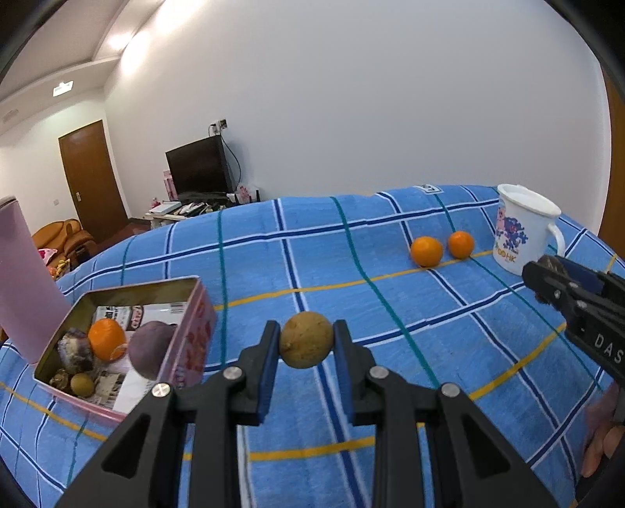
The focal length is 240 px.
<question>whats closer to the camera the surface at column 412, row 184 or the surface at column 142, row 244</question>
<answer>The surface at column 142, row 244</answer>
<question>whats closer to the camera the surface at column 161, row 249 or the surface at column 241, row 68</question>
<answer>The surface at column 161, row 249</answer>
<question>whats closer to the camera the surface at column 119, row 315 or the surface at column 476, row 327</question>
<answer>The surface at column 476, row 327</answer>
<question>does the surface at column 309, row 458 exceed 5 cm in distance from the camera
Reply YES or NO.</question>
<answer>YES</answer>
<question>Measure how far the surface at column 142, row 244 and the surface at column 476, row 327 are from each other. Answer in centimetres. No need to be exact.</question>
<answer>42 cm</answer>
